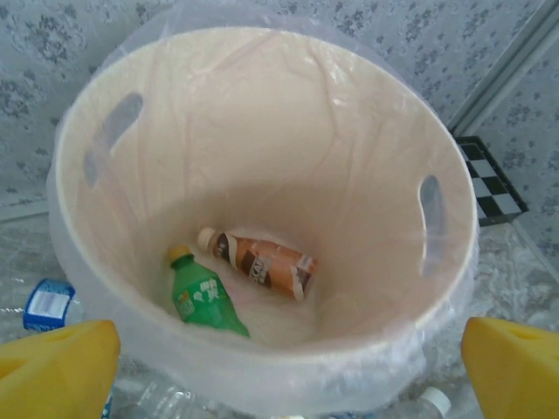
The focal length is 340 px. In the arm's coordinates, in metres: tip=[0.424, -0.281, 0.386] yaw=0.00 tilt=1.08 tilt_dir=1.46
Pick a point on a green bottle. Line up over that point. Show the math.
Green bottle: at (204, 301)
Going straight down, the gripper lands at: (256, 380)
Error right in the image ≈ -0.036 m
Error up in the image ≈ 0.118 m
Image right, in the arm's axes = (cos(yaw), sin(yaw)) = (cos(0.00), sin(0.00)) = (1.000, 0.000)
Image up, in the arm's axes = (-sin(yaw), cos(yaw)) = (0.000, 1.000)
Move = error right × image right + error up × image up = -0.036 × (1.000, 0.000) + 0.118 × (0.000, 1.000) = (-0.036, 0.118) m
Goal = tip + move = (0.424, -0.281) + (-0.036, 0.118) = (0.388, -0.163) m
Distance to move = √((-0.036)² + 0.118²) = 0.123 m
Lined up before the move (within 0.02 m)? 0.123 ≥ 0.02, so no
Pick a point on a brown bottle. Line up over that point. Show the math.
Brown bottle: at (262, 262)
Going straight down, the gripper lands at: (256, 380)
Error right in the image ≈ 0.028 m
Error up in the image ≈ 0.175 m
Image right, in the arm's axes = (cos(yaw), sin(yaw)) = (cos(0.00), sin(0.00)) = (1.000, 0.000)
Image up, in the arm's axes = (-sin(yaw), cos(yaw)) = (0.000, 1.000)
Move = error right × image right + error up × image up = 0.028 × (1.000, 0.000) + 0.175 × (0.000, 1.000) = (0.028, 0.175) m
Goal = tip + move = (0.424, -0.281) + (0.028, 0.175) = (0.452, -0.106) m
Distance to move = √(0.028² + 0.175²) = 0.177 m
Lined up before the move (within 0.02 m)? 0.177 ≥ 0.02, so no
